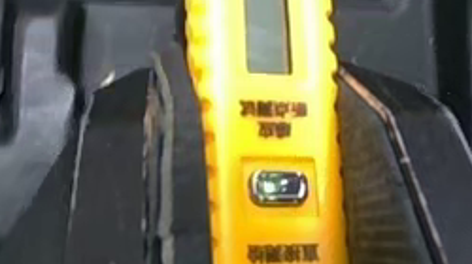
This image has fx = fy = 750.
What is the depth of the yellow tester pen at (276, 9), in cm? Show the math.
True size ~ 1.9 cm
Endpoints: (188, 18), (331, 4)
Apparent size = sqrt((331 - 188)**2 + (18 - 4)**2) = 144 px
Depth = focal length * true size / apparent size = 750 * 1.9 / 144 = 9.9 cm
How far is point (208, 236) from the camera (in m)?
0.065
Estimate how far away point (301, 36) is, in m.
0.092
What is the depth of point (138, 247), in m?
0.061
